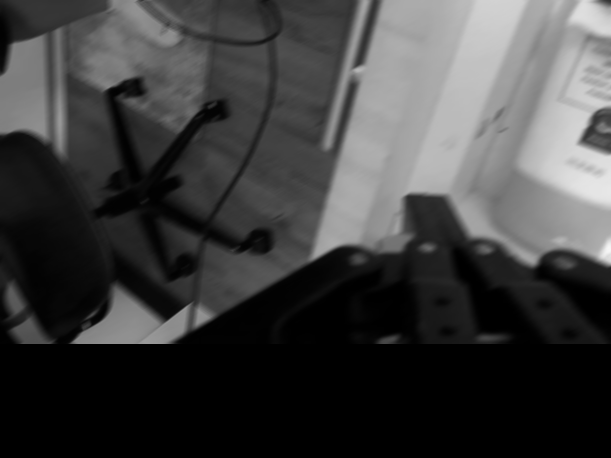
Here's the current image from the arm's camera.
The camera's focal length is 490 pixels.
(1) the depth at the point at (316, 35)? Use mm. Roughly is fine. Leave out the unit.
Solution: 1111
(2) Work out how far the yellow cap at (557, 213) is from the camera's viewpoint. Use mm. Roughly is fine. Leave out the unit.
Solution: 183
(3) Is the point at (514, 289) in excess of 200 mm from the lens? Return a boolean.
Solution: false
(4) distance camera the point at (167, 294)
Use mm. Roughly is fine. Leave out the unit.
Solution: 1775
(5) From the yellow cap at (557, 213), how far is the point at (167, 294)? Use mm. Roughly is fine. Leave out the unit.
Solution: 1745
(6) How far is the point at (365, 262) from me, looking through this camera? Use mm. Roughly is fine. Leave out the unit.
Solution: 116
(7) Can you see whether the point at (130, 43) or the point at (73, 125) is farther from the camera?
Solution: point at (73, 125)
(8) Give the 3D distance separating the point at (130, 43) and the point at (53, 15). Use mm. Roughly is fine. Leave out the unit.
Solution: 274
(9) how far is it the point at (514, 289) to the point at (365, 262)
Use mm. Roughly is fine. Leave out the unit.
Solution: 34
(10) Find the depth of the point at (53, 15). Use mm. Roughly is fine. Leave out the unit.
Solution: 1215
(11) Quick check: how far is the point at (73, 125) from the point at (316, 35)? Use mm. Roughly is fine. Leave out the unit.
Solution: 1103
